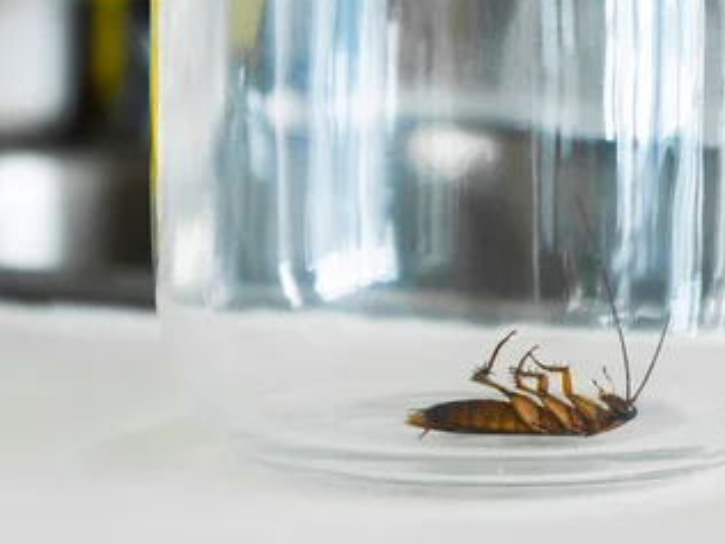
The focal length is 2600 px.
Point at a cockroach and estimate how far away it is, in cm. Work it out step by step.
Pixel: (540, 395)
Endpoints: (421, 437), (666, 338)
Size in pixels = sqrt((666 - 421)^2 + (437 - 338)^2) = 264 px
True size: about 4.0 cm
Distance from the camera = focal length * true size / size in pixels = 2600 * 4.0 / 264 = 39.4 cm
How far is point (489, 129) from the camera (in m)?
0.46
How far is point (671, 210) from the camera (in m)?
0.42
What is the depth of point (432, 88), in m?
0.44
